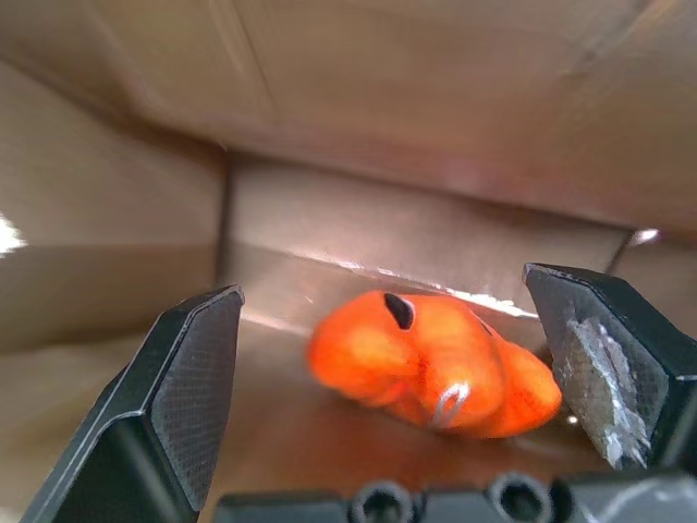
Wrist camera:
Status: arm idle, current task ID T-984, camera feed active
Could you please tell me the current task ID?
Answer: T-984
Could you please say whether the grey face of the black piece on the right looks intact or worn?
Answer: Worn
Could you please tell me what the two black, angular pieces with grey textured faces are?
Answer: Gripper fingers
Need the farther of the surface at (354, 375) and the surface at (303, 282) from the camera.
Answer: the surface at (303, 282)
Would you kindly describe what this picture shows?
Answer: A bright orange, rounded object with a dark spot lies between two black gripper fingers, inside what looks like a brownish container with shiny surfaces.
